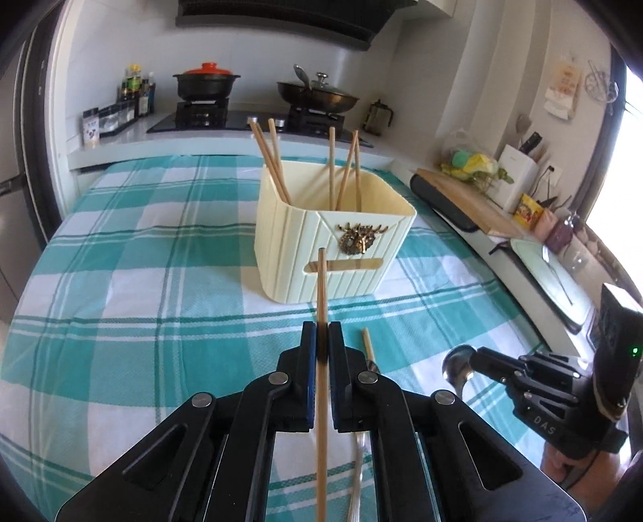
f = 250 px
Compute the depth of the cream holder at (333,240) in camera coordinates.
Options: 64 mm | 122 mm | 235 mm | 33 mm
235 mm
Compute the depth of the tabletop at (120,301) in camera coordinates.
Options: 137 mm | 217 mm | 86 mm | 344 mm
217 mm
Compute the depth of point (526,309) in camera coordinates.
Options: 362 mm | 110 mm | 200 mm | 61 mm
362 mm
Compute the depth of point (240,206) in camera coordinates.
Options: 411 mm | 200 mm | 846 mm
411 mm
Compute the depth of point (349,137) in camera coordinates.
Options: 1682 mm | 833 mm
833 mm
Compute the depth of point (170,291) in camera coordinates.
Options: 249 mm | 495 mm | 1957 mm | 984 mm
249 mm
